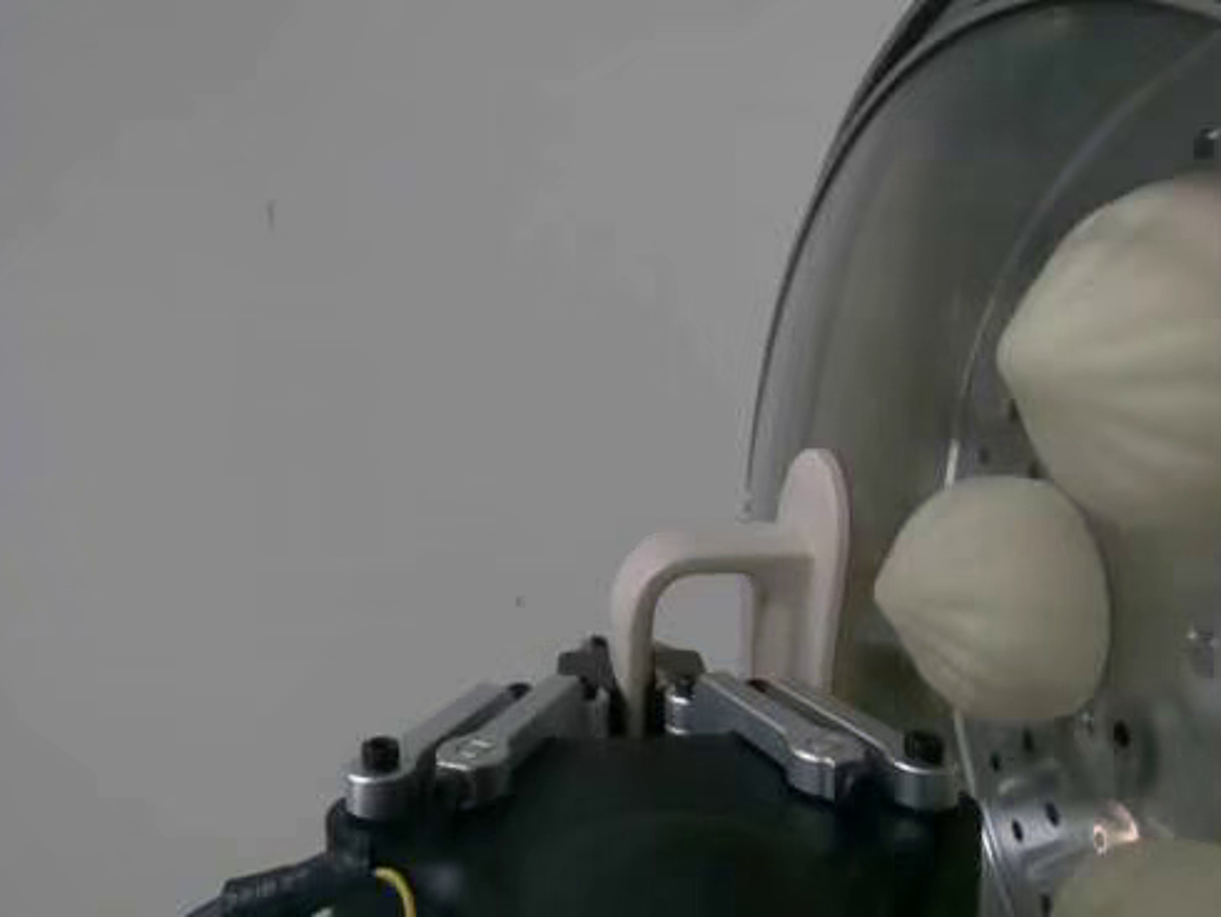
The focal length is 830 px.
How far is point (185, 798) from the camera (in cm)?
49.5
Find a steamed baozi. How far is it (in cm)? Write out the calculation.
Location: (992, 599)
Opposite edges: (938, 495), (1073, 713)
Span in pixels = √((1073 − 938)² + (713 − 495)²) = 256 px
Actual span ≈ 7.2 cm
Depth = focal length × actual span ÷ span in pixels = 830 × 7.2 ÷ 256 = 23.3 cm
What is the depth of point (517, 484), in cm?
48.2
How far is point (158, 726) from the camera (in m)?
0.493
